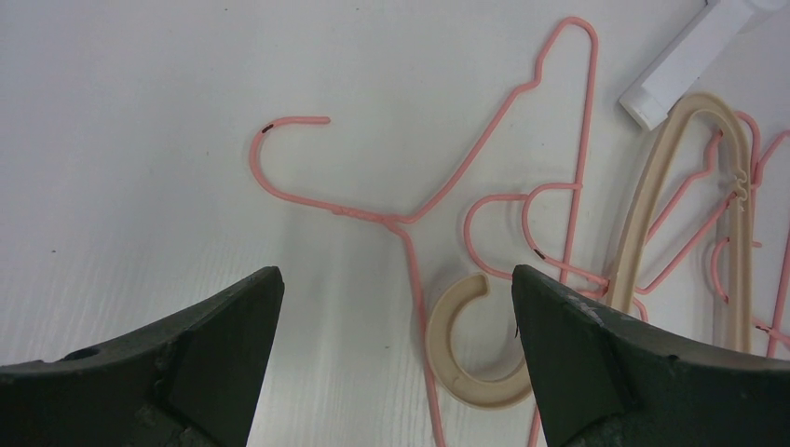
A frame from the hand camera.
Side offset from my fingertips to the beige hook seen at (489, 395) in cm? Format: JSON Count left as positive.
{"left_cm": -5.3}
